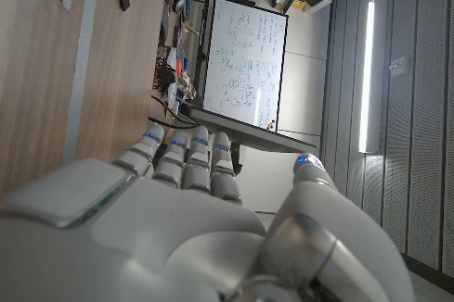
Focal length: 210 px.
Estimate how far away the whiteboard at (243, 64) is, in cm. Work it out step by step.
Physical span ≈ 74.5 cm
Edge pixels: (208, 61), (281, 69)
Apparent span = √((281 - 208)² + (69 - 61)²) = 73 px
Depth = focal length × physical span / apparent span = 210 × 74.5 / 73 = 214.3 cm
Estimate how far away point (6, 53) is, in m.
0.124
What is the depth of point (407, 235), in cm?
136.1
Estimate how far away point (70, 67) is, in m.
0.182
